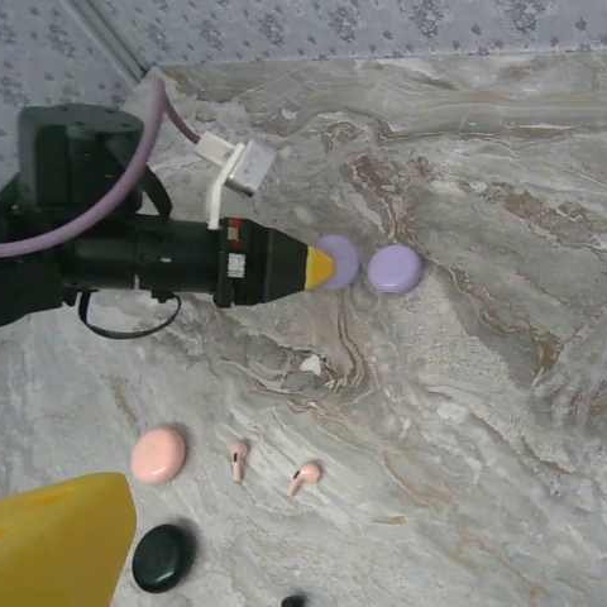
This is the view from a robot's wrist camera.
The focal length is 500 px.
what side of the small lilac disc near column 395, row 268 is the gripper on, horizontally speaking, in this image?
Left

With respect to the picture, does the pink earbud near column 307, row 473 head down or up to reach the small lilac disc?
Up

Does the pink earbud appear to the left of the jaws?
Yes

